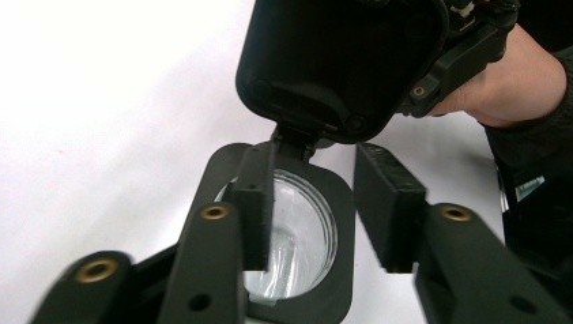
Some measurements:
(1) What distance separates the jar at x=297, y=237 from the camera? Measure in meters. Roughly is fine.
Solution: It's 0.13 meters away.
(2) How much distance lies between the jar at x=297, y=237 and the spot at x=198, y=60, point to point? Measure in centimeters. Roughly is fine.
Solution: Just about 21 centimeters.
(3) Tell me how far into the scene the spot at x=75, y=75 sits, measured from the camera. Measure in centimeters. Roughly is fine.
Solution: Roughly 23 centimeters.
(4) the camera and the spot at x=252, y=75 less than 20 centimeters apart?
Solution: yes
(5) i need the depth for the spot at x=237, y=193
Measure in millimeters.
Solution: I'd estimate 75 millimeters.
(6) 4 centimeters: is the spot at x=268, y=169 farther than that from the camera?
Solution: yes
